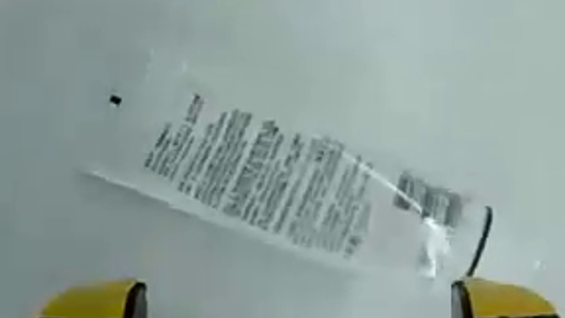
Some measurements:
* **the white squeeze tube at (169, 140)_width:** 4.1 cm
